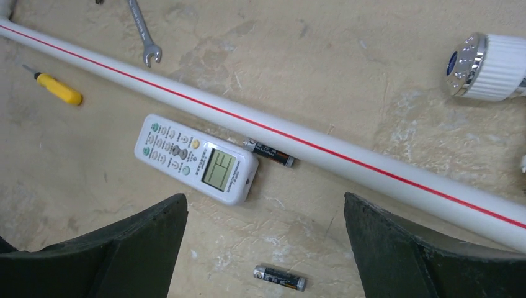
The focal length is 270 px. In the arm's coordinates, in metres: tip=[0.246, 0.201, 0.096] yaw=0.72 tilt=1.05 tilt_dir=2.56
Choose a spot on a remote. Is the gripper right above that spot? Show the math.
Remote: pixel (196, 158)
Going straight down, the gripper lands at: (305, 200)
Offset right in the picture ≈ -0.091 m
Offset up in the picture ≈ 0.037 m
Picture right, in the arm's axes = (cos(yaw), sin(yaw)) = (cos(0.72), sin(0.72)) = (0.752, 0.659)
Picture up, in the arm's axes = (-sin(yaw), cos(yaw)) = (-0.659, 0.752)
Move = offset right × picture right + offset up × picture up = -0.091 × (0.752, 0.659) + 0.037 × (-0.659, 0.752) = (-0.093, -0.032) m
Goal = tip + move = (0.246, 0.201) + (-0.093, -0.032) = (0.153, 0.169) m
Distance to move = √((-0.093)² + (-0.032)²) = 0.098 m
Lined up (within 0.02 m)? 0.098 ≥ 0.02, so no
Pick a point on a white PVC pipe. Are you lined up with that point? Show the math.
White PVC pipe: pixel (472, 208)
Going straight down, the gripper lands at: (305, 200)
Offset right in the picture ≈ 0.106 m
Offset up in the picture ≈ -0.005 m
Picture right, in the arm's axes = (cos(yaw), sin(yaw)) = (cos(0.72), sin(0.72)) = (0.752, 0.659)
Picture up, in the arm's axes = (-sin(yaw), cos(yaw)) = (-0.659, 0.752)
Move = offset right × picture right + offset up × picture up = 0.106 × (0.752, 0.659) + (-0.005) × (-0.659, 0.752) = (0.083, 0.066) m
Goal = tip + move = (0.246, 0.201) + (0.083, 0.066) = (0.329, 0.267) m
Distance to move = √(0.083² + 0.066²) = 0.106 m
Lined up (within 0.02 m)? 0.106 ≥ 0.02, so no
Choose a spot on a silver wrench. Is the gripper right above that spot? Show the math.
Silver wrench: pixel (152, 49)
Going straight down, the gripper lands at: (305, 200)
Offset right in the picture ≈ -0.171 m
Offset up in the picture ≈ 0.170 m
Picture right, in the arm's axes = (cos(yaw), sin(yaw)) = (cos(0.72), sin(0.72)) = (0.752, 0.659)
Picture up, in the arm's axes = (-sin(yaw), cos(yaw)) = (-0.659, 0.752)
Move = offset right × picture right + offset up × picture up = -0.171 × (0.752, 0.659) + 0.170 × (-0.659, 0.752) = (-0.241, 0.015) m
Goal = tip + move = (0.246, 0.201) + (-0.241, 0.015) = (0.005, 0.216) m
Distance to move = √((-0.241)² + 0.015²) = 0.241 m
Lined up (within 0.02 m)? 0.241 ≥ 0.02, so no
